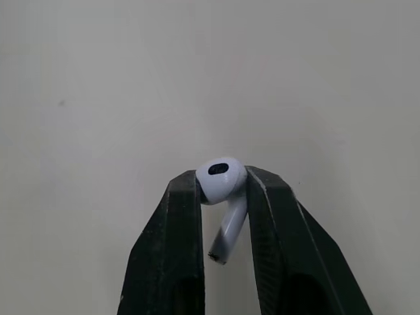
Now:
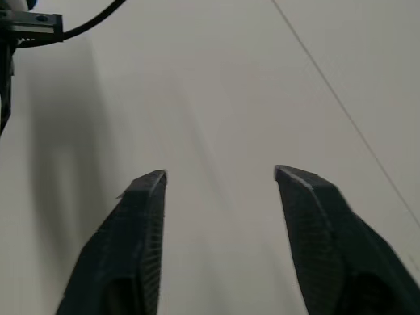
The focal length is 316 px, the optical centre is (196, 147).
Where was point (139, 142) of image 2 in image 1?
out of view
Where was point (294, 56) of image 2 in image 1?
out of view
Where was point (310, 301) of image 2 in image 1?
on the gripper
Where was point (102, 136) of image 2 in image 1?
out of view
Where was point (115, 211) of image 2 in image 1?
on the gripper
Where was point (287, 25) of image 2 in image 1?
out of view
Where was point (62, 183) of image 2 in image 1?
out of view
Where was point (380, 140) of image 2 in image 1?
out of view
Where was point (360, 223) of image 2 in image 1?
on the gripper
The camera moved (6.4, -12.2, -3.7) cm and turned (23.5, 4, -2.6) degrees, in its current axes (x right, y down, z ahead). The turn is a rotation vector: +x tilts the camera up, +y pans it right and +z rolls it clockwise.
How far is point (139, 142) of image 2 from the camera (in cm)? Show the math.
Same point in image 1: out of view, so can't triangulate
Estimated depth ≈ 27.3 cm
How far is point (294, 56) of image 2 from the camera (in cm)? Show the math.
Same point in image 1: out of view, so can't triangulate
Estimated depth ≈ 34.4 cm
